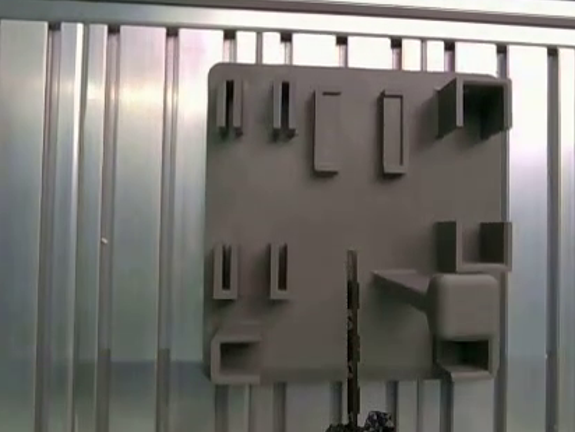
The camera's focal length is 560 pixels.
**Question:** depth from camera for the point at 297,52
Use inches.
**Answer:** 15.3

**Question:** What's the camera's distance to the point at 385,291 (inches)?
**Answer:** 14.9

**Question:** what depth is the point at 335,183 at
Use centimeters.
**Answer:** 38.0

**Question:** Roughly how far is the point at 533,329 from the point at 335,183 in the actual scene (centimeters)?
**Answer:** 17.9

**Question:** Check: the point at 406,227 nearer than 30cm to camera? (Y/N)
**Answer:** N.

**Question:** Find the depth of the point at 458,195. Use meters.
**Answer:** 0.383

